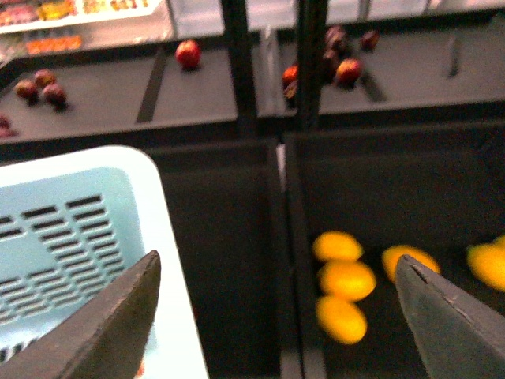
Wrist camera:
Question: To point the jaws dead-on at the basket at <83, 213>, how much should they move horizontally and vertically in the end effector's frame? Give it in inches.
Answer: left by 5.4 inches, then down by 2.5 inches

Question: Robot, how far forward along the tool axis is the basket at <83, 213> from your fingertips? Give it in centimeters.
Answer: 12.2 centimeters

